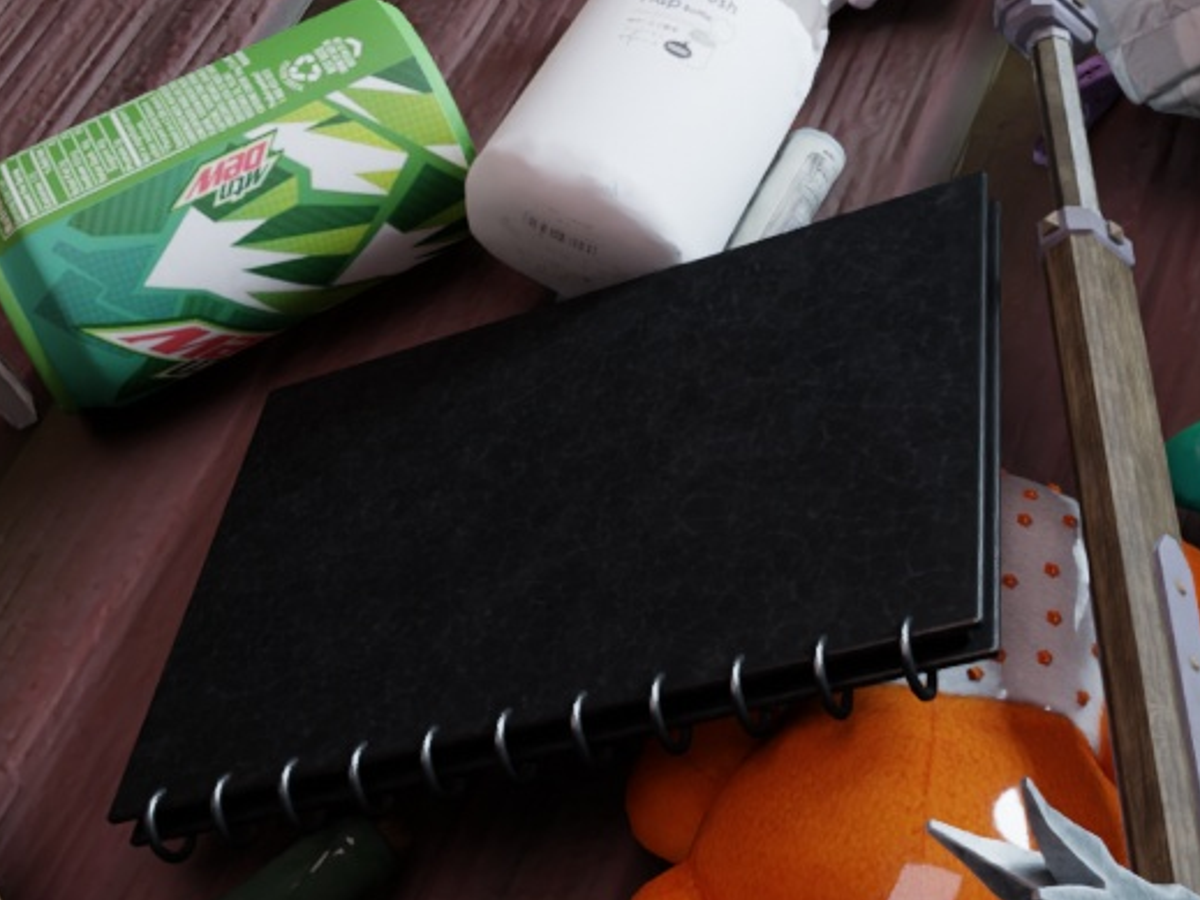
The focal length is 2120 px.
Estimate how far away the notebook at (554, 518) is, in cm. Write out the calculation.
Edges: (166, 653), (997, 440)
Physical size ≈ 22.1 cm
Size in the image = √((997 - 166)² + (653 - 440)²) = 858 px
Distance from the camera = focal length × physical size / size in the image = 2120 × 22.1 / 858 = 54.6 cm
